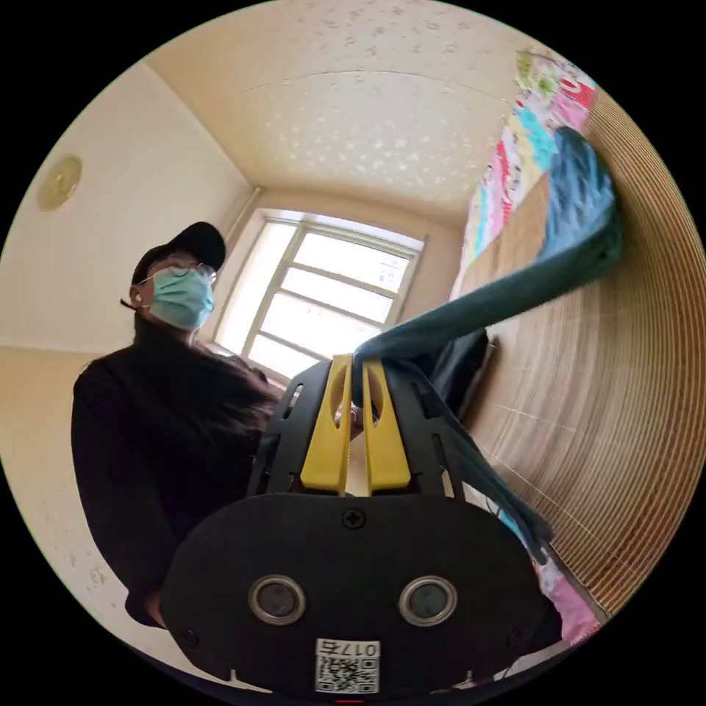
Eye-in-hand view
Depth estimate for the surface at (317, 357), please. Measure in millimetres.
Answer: 2102 millimetres.
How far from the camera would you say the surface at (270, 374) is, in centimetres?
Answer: 209.9 centimetres.
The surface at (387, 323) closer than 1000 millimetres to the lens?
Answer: No.
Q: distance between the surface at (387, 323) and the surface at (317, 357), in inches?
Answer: 31.7 inches.
